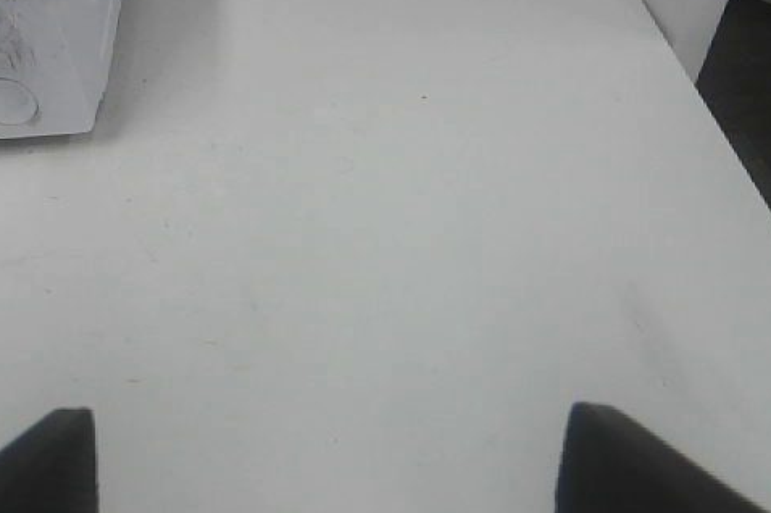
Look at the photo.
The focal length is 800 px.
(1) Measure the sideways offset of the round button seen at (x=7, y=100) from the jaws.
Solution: Best guess: 18.7 centimetres left.
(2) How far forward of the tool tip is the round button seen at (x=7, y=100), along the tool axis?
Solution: 39.7 centimetres ahead.
